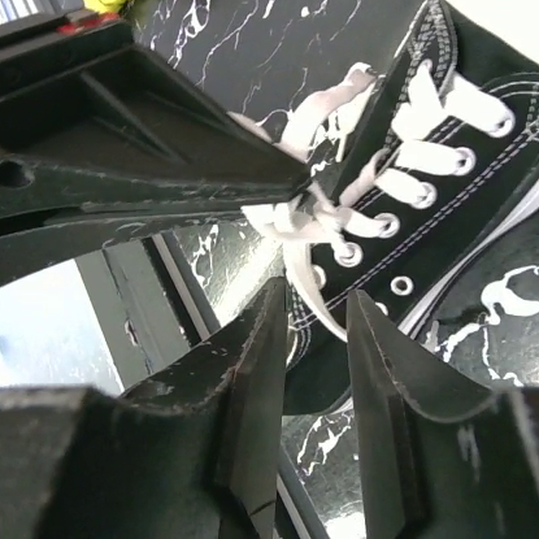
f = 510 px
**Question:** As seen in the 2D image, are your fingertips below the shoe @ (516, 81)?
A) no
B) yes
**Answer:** B

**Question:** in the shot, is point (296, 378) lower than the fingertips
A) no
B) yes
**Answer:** B

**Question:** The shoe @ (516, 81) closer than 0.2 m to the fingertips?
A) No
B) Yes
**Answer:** B

